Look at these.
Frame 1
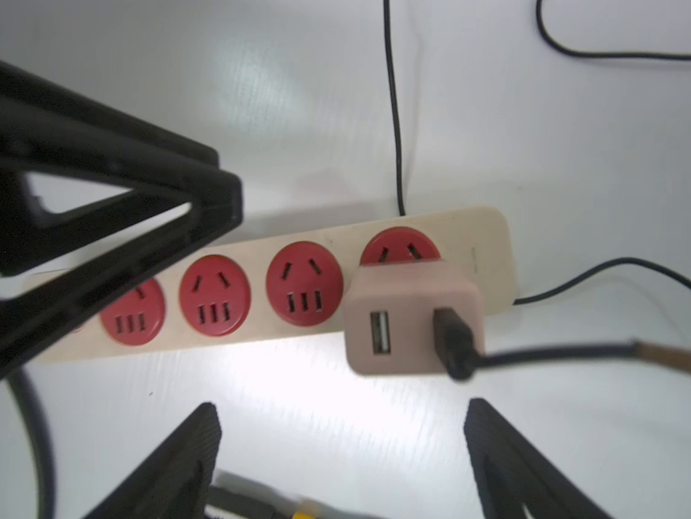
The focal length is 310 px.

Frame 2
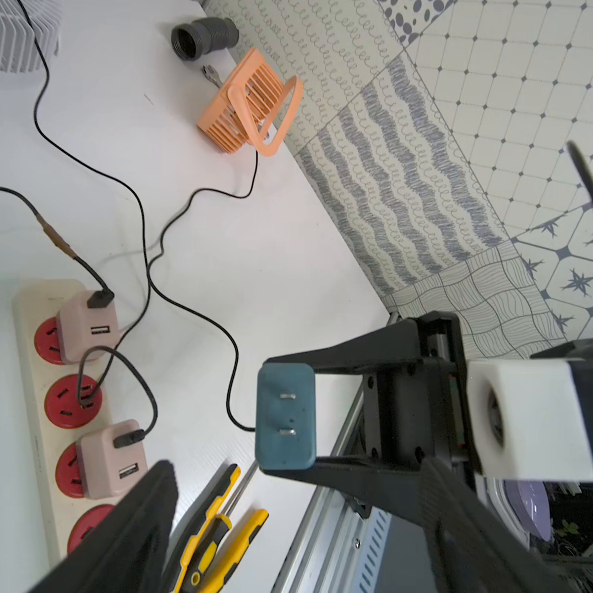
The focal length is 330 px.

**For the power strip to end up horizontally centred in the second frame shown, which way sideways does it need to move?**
Right.

